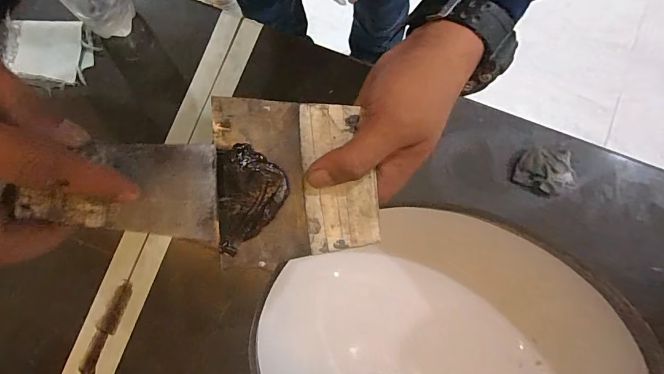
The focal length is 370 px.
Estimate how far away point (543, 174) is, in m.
0.403
